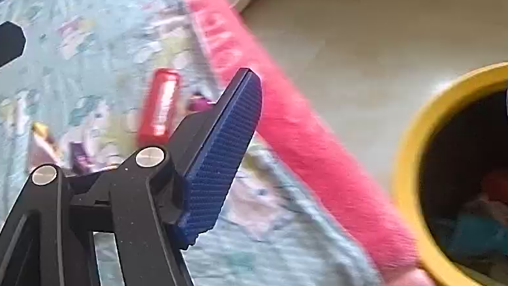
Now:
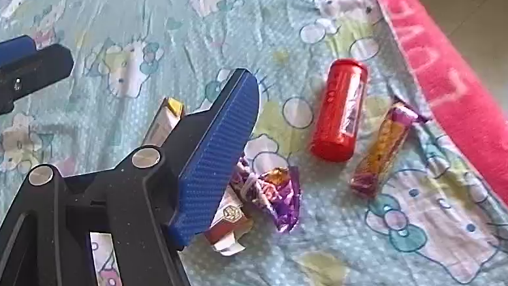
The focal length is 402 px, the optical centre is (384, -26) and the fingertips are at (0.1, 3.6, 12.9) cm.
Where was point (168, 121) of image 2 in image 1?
[39, 146]
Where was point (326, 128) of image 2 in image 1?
[145, 125]
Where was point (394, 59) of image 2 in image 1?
[204, 63]
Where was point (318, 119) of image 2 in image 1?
[142, 121]
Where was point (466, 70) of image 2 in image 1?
[265, 62]
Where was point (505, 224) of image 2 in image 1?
[289, 185]
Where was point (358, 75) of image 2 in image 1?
[173, 81]
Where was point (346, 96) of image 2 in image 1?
[161, 99]
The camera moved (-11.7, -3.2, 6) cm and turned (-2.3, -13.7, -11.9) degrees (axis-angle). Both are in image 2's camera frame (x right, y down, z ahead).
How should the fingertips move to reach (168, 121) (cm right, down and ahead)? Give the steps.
Match in image 1: (39, 146)
Lens distortion: too large to triangulate
Estimated depth ~ 26.3 cm
Right of the camera ~ -16.7 cm
Down from the camera ~ 11.4 cm
Offset = (right, down, depth) - fingertips = (-16.7, 11.4, 26.3) - (0.1, 3.6, 12.9) = (-16.8, 7.8, 13.4) cm
Would closing now pinch that exact spot? no
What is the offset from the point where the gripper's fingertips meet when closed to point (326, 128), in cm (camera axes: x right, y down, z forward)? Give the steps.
Match in image 1: (145, 125)
Lens distortion: too large to triangulate
Estimated depth ~ 28.4 cm
Right of the camera ~ -4.3 cm
Down from the camera ~ 11.6 cm
Offset = (right, down, depth) - fingertips = (-4.3, 11.6, 28.4) - (0.1, 3.6, 12.9) = (-4.4, 8.0, 15.5) cm
Would closing now pinch that exact spot? no
